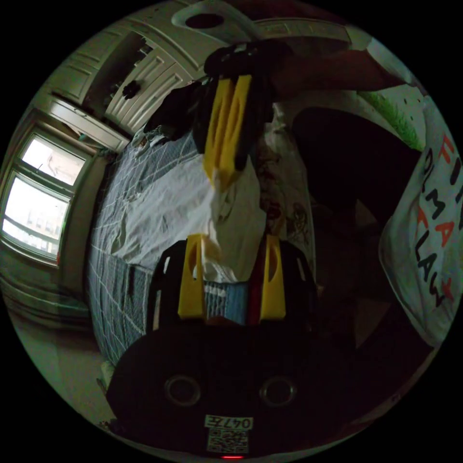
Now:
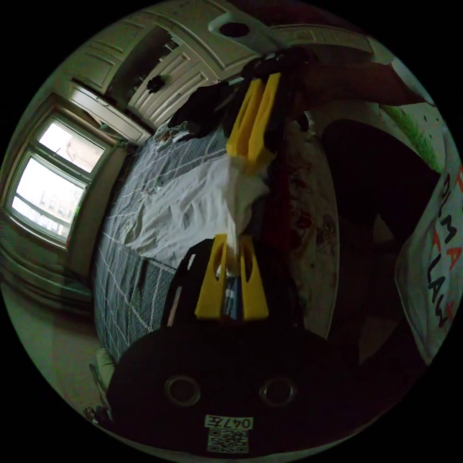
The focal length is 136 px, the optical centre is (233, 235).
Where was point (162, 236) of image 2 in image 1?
[145, 241]
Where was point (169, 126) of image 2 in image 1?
[145, 131]
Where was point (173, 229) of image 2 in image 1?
[153, 234]
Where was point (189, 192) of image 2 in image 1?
[165, 195]
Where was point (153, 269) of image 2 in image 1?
[140, 275]
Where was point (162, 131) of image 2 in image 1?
[139, 137]
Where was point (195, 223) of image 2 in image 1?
[173, 225]
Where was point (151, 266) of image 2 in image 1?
[137, 272]
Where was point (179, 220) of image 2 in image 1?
[158, 223]
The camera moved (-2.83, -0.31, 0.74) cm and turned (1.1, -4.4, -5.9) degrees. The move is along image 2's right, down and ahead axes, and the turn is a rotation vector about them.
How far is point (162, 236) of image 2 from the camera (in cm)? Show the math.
In image 1: (145, 241)
Lens distortion: too large to triangulate
Depth ≈ 37.1 cm
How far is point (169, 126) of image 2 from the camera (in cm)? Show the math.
In image 1: (145, 131)
Lens distortion: too large to triangulate
Depth ≈ 53.9 cm
